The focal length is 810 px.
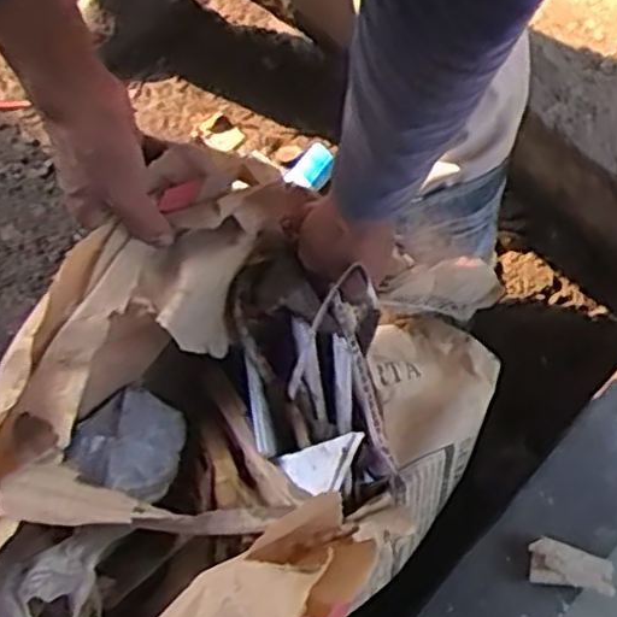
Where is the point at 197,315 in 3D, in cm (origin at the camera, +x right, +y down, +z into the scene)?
(-8.3, 0.6, 63.8)

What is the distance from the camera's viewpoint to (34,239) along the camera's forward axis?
1204 mm

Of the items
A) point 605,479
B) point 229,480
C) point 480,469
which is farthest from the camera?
point 480,469

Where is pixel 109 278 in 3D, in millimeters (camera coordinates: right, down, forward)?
(-151, -22, 652)

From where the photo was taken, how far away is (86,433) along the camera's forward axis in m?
0.700

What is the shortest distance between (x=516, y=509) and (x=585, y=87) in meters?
0.486

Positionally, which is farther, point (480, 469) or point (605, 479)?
point (480, 469)

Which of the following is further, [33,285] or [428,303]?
[33,285]

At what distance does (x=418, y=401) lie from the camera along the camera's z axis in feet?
2.857

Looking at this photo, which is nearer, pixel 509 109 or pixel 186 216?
pixel 186 216

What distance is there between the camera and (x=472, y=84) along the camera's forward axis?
17.45 inches

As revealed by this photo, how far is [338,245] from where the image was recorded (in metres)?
0.625

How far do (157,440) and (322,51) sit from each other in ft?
2.439

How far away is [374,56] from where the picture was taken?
1.541 feet

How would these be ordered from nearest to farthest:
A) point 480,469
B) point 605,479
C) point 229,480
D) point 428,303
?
point 229,480 → point 605,479 → point 428,303 → point 480,469

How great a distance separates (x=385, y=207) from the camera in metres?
0.568

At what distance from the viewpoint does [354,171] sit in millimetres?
556

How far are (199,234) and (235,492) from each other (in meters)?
0.214

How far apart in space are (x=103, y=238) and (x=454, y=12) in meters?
0.362

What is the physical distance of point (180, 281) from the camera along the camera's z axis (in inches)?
25.20

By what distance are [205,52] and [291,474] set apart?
0.830m

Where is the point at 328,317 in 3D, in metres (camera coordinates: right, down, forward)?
(0.018, 0.008, 0.668)

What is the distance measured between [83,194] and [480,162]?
1.163 feet
